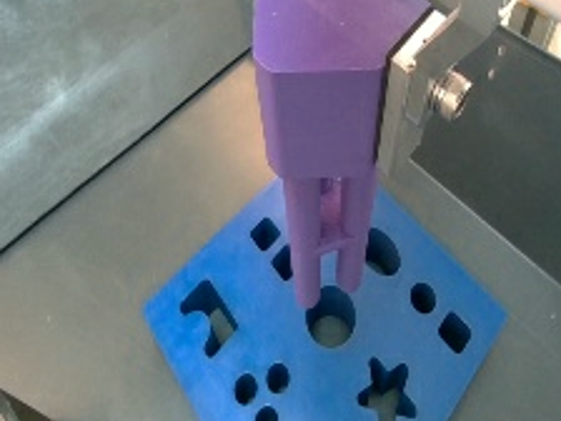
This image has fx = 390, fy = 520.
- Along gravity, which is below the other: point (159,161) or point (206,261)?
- point (159,161)
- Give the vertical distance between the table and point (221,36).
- 2.4 centimetres
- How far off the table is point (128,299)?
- 0.0 centimetres
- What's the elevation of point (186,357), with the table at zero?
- 5.0 centimetres
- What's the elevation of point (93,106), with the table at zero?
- 4.5 centimetres
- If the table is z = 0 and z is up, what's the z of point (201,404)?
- 5.0 centimetres
